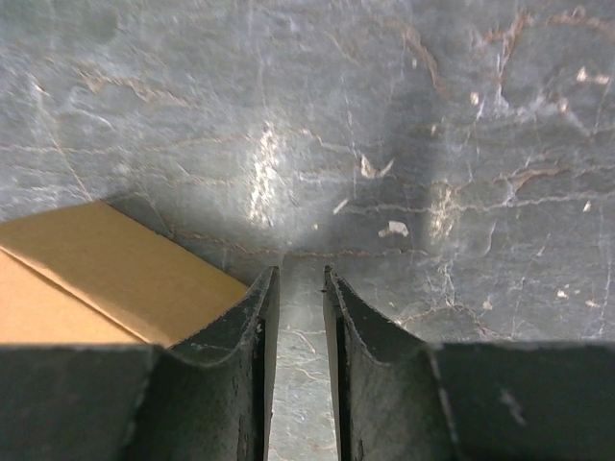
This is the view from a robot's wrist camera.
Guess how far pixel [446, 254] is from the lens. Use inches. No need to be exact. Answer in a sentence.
The depth of pixel [446, 254] is 6 inches.
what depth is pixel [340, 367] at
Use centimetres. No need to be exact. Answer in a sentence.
The distance between the lens and pixel [340, 367] is 10 centimetres.
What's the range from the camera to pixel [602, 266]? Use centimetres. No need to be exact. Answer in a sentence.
Pixel [602, 266] lies at roughly 13 centimetres from the camera.
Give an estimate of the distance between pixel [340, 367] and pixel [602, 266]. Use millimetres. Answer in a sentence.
From pixel [340, 367] to pixel [602, 266] it is 103 millimetres.
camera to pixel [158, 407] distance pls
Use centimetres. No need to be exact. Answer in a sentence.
Pixel [158, 407] is at a depth of 4 centimetres.
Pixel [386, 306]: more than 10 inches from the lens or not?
No.
